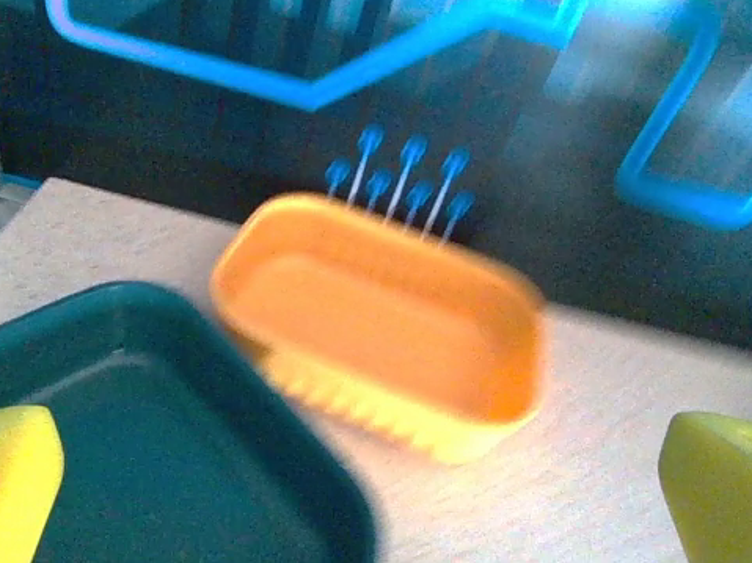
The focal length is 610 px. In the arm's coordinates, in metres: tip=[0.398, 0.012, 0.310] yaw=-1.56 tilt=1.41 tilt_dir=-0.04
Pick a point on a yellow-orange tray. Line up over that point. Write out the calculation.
Yellow-orange tray: pixel (404, 334)
Spot straight below the gripper: below the image
Gap right in the image ≈ 0.122 m
Gap up in the image ≈ 0.301 m
Image right, in the arm's axes = (cos(yaw), sin(yaw)) = (cos(-1.56), sin(-1.56)) = (0.011, -1.000)
Image up, in the arm's axes = (-sin(yaw), cos(yaw)) = (1.000, 0.011)
Move = gap right · image right + gap up · image up = 0.122 · (0.011, -1.000) + 0.301 · (1.000, 0.011) = (0.302, -0.119) m
New position = tip + move = (0.398, 0.012) + (0.302, -0.119) = (0.700, -0.107) m
Length of the move = √(0.302² + (-0.119)²) = 0.325 m
Lined up to begin with (within 0.02 m)? 0.325 ≥ 0.02, so no
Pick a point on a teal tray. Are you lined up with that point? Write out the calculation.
Teal tray: pixel (198, 488)
Spot straight below the gripper: below the image
Gap right in the image ≈ -0.016 m
Gap up in the image ≈ 0.145 m
Image right, in the arm's axes = (cos(yaw), sin(yaw)) = (cos(-1.56), sin(-1.56)) = (0.011, -1.000)
Image up, in the arm's axes = (-sin(yaw), cos(yaw)) = (1.000, 0.011)
Move = gap right · image right + gap up · image up = -0.016 · (0.011, -1.000) + 0.145 · (1.000, 0.011) = (0.145, 0.018) m
New position = tip + move = (0.398, 0.012) + (0.145, 0.018) = (0.543, 0.030) m
Length of the move = √(0.145² + 0.018²) = 0.146 m
Lined up (within 0.02 m)? 0.146 ≥ 0.02, so no
